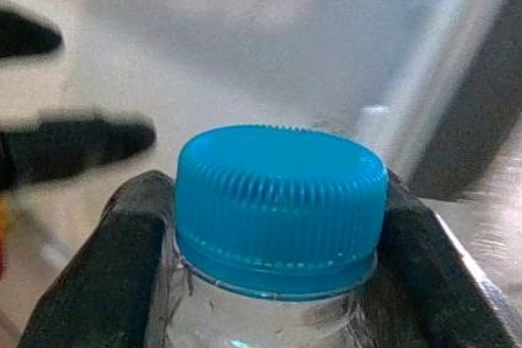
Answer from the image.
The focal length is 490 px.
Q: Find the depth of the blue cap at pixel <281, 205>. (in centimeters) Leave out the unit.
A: 6.1
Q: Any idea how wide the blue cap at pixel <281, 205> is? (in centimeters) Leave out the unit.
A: 2.9
